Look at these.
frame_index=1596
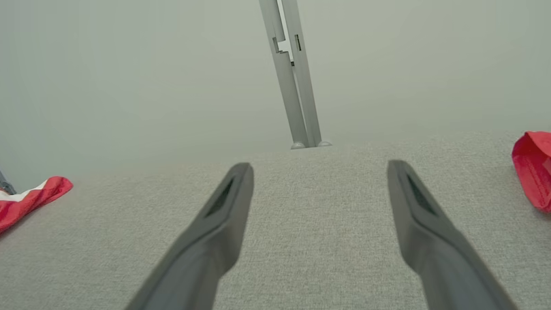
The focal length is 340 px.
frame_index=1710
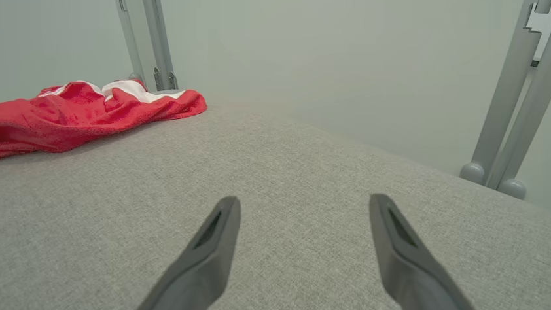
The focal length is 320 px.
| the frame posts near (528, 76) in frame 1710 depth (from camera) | 18.6 in |
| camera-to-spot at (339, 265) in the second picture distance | 7.8 in |
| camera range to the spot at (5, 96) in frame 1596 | 40.3 in |
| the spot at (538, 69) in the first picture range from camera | 25.1 in |
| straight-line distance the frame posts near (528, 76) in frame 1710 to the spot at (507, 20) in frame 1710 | 3.5 in |
